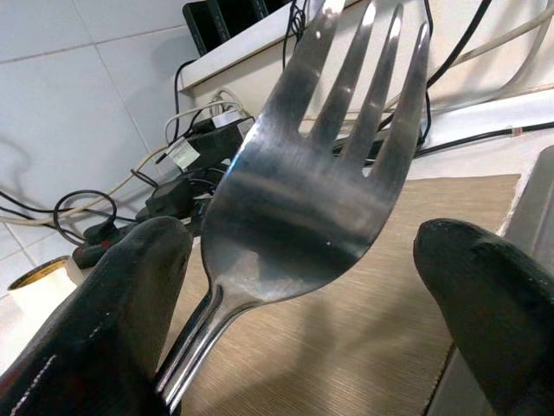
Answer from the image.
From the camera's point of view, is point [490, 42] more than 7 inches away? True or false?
True
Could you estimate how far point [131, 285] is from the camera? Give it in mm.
It's roughly 65 millimeters from the lens.
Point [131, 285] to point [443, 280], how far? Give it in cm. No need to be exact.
Just about 7 centimeters.
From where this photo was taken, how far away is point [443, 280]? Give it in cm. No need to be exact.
9 centimeters, roughly.
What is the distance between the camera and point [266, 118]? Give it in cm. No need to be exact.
The camera is 8 centimeters from point [266, 118].
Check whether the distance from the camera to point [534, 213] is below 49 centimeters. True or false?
True
